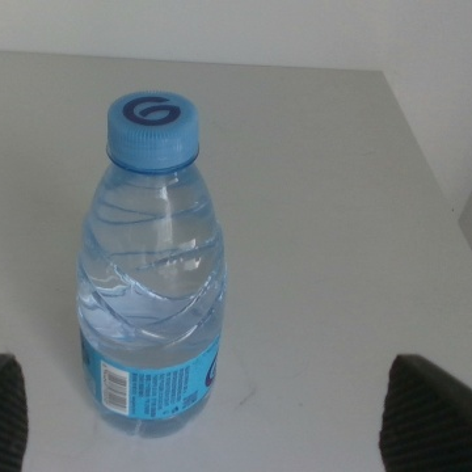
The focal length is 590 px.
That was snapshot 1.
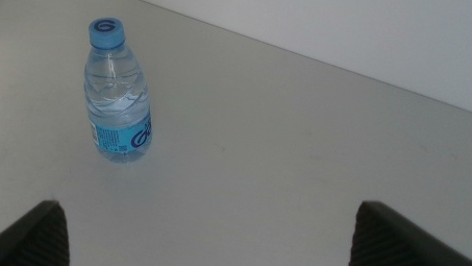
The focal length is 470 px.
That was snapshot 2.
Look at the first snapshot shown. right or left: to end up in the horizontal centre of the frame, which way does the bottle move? right
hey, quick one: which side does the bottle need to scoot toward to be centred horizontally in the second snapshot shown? right
